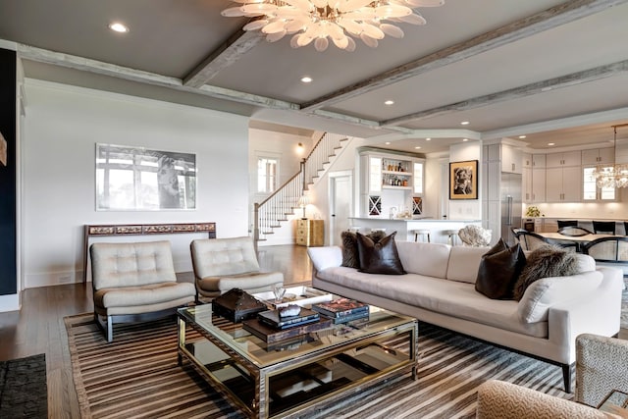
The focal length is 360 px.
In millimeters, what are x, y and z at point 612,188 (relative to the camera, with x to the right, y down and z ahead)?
(7079, -488, 8531)

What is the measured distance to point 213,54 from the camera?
420 centimetres

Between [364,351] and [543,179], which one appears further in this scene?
[543,179]

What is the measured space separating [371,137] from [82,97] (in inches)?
249

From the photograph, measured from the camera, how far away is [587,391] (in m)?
1.78

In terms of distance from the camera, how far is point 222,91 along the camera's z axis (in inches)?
219

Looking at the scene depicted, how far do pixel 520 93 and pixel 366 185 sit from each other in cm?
467

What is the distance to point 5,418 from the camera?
199 cm

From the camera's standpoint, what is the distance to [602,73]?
464cm

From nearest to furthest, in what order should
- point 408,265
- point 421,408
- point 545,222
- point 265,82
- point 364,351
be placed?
1. point 421,408
2. point 364,351
3. point 408,265
4. point 265,82
5. point 545,222

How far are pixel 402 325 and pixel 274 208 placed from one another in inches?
331

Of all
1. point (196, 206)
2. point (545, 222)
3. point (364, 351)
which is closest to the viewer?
point (364, 351)

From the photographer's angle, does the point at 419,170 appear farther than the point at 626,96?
Yes

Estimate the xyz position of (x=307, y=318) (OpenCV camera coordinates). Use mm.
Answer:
(-43, 728, 2408)

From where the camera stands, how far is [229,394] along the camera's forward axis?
6.71 feet

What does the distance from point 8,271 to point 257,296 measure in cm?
296

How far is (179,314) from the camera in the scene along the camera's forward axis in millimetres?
2760

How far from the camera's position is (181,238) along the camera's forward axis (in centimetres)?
647

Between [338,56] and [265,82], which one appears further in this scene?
[265,82]

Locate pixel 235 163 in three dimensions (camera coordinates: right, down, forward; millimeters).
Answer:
(-1540, -911, 7109)

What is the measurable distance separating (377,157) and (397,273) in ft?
20.4

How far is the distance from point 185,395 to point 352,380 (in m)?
1.06

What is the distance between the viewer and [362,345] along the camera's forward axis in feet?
7.45
